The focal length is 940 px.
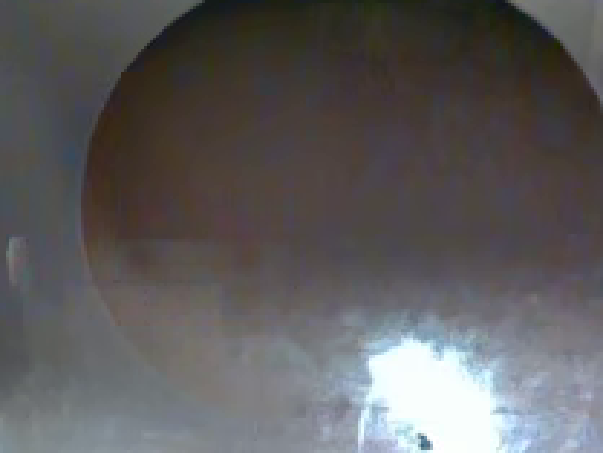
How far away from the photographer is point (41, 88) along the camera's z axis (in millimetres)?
79

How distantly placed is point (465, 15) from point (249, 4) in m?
0.018

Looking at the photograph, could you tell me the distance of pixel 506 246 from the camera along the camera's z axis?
87mm

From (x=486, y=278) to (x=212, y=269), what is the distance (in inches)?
1.01

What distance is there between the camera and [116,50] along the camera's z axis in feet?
0.255

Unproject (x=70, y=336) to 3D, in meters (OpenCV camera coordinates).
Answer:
(-0.022, 0.010, 0.091)

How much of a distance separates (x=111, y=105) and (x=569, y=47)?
0.129ft

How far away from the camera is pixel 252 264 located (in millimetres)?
87

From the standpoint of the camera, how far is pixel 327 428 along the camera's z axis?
9.7 centimetres

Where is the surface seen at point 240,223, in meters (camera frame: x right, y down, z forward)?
(-0.005, 0.000, 0.085)

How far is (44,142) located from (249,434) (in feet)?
0.119

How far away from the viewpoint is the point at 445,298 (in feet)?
0.294

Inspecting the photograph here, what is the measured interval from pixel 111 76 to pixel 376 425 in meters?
0.044

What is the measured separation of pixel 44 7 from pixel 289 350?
0.039 meters

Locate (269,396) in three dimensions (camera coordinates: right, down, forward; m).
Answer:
(-0.003, 0.017, 0.094)

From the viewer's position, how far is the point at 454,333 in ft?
0.300

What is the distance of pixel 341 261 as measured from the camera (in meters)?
0.087

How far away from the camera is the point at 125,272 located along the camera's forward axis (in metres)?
0.088
